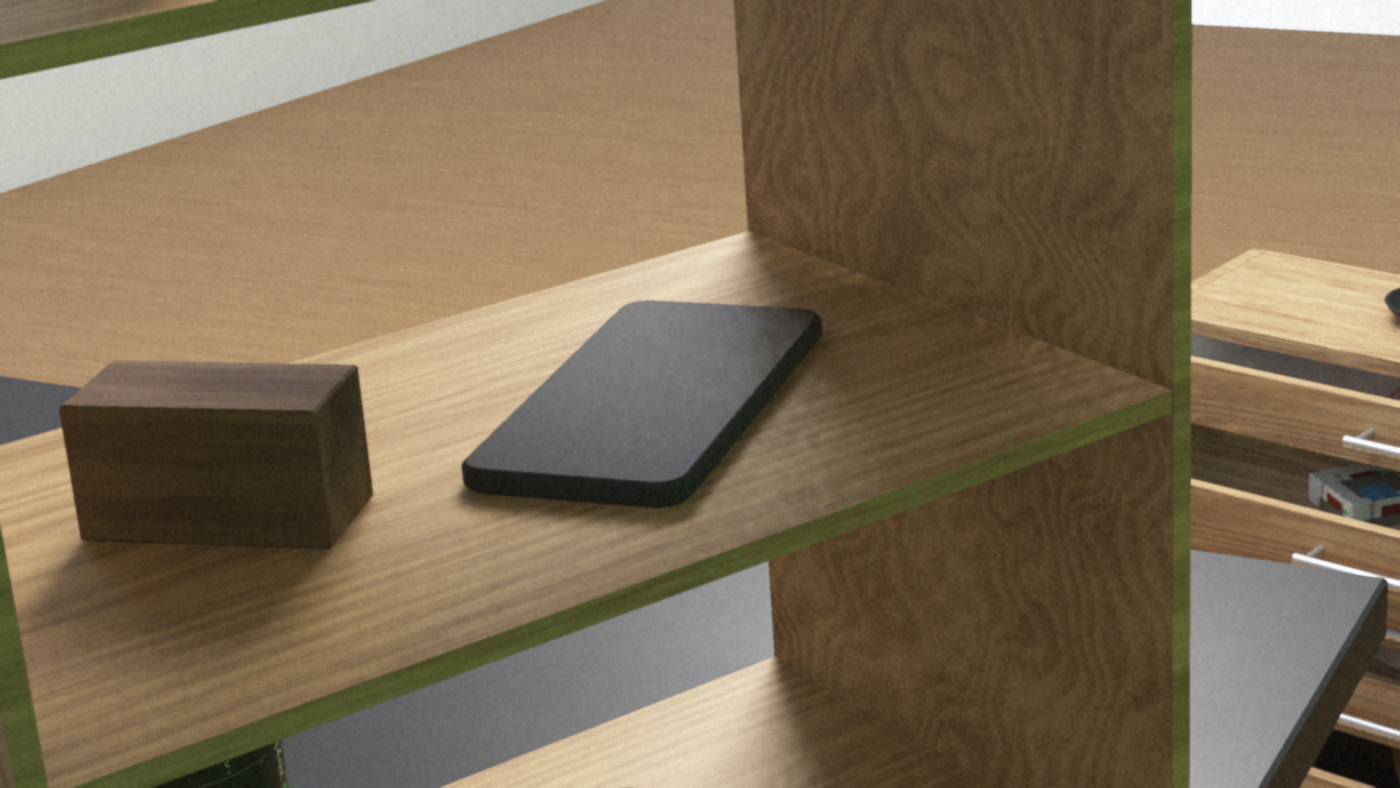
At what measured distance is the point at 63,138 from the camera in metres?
4.833

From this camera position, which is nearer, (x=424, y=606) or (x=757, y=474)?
(x=424, y=606)

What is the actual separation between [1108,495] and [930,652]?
13.7cm

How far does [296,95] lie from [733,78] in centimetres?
87.0

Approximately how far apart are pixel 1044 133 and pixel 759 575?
366 millimetres

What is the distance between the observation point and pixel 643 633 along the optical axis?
1.122 metres

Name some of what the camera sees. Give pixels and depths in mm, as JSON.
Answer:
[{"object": "block", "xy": [218, 453], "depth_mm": 758}]

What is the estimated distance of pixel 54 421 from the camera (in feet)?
4.588

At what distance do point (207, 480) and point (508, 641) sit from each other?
11.4cm

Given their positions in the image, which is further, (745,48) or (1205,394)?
(1205,394)

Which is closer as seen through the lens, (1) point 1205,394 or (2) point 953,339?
(2) point 953,339

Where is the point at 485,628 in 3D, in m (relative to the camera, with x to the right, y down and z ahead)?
(-0.058, 0.063, 0.709)

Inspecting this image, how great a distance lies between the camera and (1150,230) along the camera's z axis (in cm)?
82.2

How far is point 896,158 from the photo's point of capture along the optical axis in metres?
0.921

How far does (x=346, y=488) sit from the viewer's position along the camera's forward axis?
2.536 ft

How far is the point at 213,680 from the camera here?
2.268 feet

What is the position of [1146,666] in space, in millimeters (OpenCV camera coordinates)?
(149, 91, 881)

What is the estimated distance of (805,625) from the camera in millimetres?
1052
